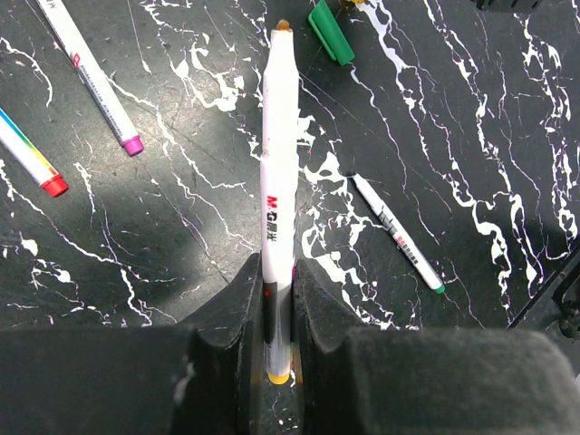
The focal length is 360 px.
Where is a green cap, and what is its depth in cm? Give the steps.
Location: (321, 18)
Edges: (319, 39), (339, 28)
Apparent size = √((339 − 319)² + (39 − 28)²) = 23 px
Real size ≈ 1.4 cm
Depth = focal length × real size / apparent size = 360 × 1.4 / 23 = 21.9 cm
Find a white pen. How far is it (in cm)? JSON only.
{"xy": [391, 224], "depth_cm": 26.3}
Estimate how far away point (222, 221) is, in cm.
21.9
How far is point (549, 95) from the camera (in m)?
0.342
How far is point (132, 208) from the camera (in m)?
0.197
